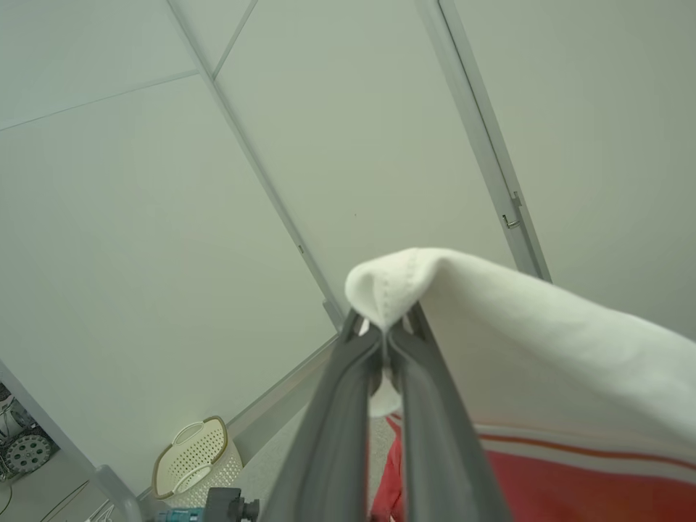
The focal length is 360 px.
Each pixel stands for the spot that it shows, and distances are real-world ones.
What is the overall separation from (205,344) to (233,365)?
114 mm

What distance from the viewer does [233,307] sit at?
3.755 ft

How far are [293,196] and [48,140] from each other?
61.1 cm

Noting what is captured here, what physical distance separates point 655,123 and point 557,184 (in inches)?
6.00

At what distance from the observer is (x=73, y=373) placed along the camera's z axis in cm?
93.0

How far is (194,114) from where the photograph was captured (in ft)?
3.528

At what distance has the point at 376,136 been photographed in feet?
2.481

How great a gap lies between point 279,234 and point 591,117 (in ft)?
3.059

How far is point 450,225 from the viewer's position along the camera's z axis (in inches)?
29.41

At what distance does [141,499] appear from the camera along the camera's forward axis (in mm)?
994

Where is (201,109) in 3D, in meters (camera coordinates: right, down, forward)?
(-0.429, -0.451, 1.086)

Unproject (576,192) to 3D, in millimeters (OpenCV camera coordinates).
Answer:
(364, -109, 538)

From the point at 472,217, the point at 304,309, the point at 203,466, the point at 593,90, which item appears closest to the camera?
the point at 593,90

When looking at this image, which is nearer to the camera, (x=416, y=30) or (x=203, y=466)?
(x=416, y=30)

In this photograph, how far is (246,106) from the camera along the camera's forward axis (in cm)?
102.5

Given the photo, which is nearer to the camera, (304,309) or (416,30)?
(416,30)

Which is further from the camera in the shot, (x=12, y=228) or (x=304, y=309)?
(x=304, y=309)

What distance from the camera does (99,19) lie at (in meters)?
0.944

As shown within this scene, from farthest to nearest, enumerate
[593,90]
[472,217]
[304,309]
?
1. [304,309]
2. [472,217]
3. [593,90]

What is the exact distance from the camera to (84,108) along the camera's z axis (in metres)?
0.939

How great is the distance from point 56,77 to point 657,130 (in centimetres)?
125.4

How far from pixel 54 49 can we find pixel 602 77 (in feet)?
3.915

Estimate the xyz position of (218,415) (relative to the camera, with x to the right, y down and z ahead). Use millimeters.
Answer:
(-392, 472, 1122)
